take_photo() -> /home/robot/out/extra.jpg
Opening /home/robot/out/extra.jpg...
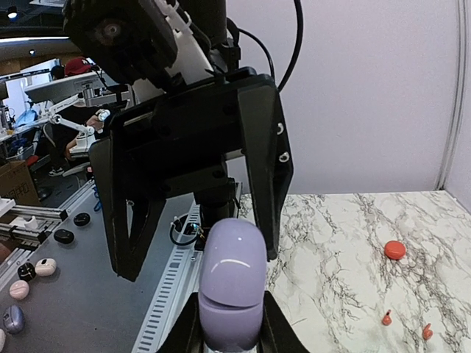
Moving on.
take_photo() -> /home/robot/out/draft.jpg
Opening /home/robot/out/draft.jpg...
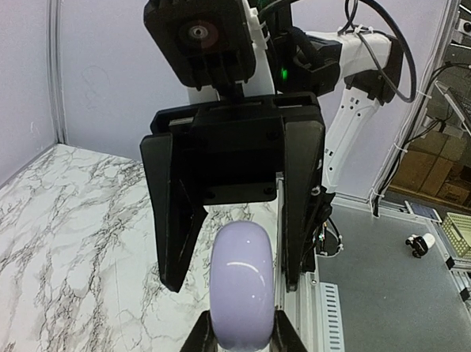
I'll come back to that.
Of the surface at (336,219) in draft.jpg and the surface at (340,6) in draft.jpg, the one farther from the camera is the surface at (336,219) in draft.jpg.
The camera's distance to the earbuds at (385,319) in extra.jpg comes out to 30.5 centimetres.
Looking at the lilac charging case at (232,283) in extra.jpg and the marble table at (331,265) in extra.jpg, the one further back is the marble table.
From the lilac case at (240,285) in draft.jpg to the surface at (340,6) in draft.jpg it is 63.9 centimetres.
